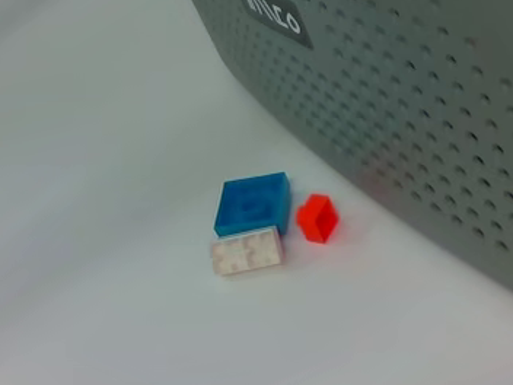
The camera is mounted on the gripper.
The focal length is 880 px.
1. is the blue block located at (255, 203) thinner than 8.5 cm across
yep
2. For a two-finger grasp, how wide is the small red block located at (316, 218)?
1.7 cm
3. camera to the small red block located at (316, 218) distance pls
38.2 cm
